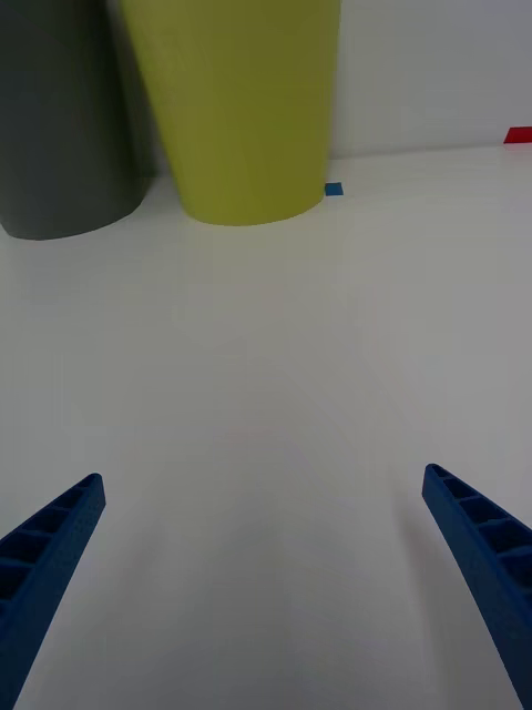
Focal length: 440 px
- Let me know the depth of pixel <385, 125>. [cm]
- 53.1 centimeters
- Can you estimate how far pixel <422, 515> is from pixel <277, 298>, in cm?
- 18.5 centimeters
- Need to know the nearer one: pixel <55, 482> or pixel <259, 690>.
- Pixel <259, 690>
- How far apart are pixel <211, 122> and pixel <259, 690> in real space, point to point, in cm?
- 38.2 centimeters
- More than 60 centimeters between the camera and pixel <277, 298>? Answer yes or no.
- No
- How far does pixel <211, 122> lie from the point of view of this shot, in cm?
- 36.4 centimeters
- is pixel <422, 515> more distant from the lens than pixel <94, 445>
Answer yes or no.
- No
